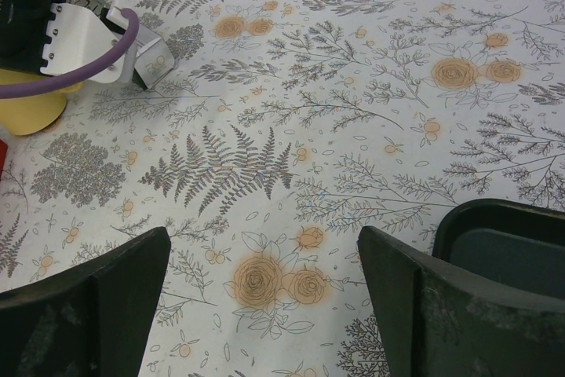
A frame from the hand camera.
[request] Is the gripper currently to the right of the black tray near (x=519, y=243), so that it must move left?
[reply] No
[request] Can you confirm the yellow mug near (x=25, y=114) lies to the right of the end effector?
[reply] No
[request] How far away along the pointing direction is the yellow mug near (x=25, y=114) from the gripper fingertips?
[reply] 237 millimetres
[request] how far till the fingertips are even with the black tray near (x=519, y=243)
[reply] 46 millimetres
